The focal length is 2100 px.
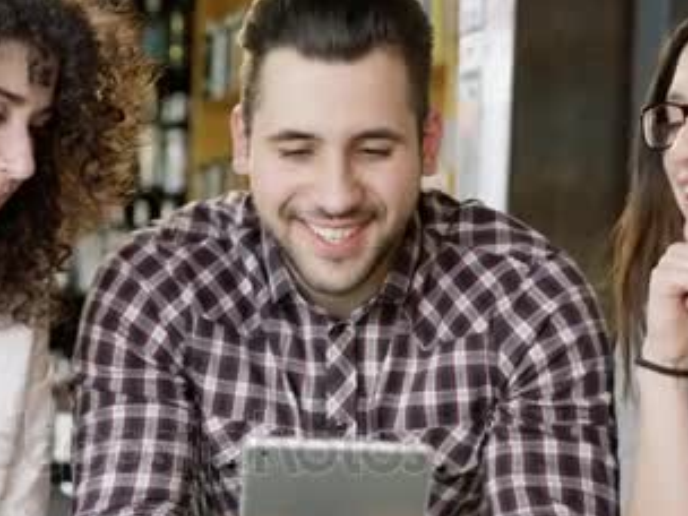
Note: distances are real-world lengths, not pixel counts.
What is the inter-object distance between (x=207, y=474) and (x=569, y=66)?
2.36 metres

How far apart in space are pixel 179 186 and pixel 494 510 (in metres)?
5.92

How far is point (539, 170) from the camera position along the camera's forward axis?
15.0 ft

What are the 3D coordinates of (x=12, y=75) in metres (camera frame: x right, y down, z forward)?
(-0.36, -0.20, 2.24)

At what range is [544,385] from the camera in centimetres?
237

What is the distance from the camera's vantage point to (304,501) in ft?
5.92

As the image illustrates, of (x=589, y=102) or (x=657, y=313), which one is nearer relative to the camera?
(x=657, y=313)

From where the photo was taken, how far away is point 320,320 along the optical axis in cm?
243

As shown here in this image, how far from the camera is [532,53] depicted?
458 centimetres

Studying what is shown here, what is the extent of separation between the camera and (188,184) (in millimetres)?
8151

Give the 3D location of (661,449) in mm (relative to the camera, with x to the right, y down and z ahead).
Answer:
(347, 209, 2320)

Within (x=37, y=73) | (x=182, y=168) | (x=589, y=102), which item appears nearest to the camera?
(x=37, y=73)

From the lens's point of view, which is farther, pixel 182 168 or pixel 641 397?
pixel 182 168

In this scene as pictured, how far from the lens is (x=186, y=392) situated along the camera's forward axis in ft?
7.83

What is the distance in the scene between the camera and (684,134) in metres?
2.41

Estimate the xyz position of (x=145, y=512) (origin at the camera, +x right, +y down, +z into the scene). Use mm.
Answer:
(-214, 275, 2256)

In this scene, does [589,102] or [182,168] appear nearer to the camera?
[589,102]

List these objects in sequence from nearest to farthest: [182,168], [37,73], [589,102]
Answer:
[37,73] → [589,102] → [182,168]

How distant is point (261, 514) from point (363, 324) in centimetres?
63

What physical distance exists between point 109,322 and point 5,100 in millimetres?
292

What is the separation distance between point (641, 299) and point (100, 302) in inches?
25.7

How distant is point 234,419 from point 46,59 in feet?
1.51

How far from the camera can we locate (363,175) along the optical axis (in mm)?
2345
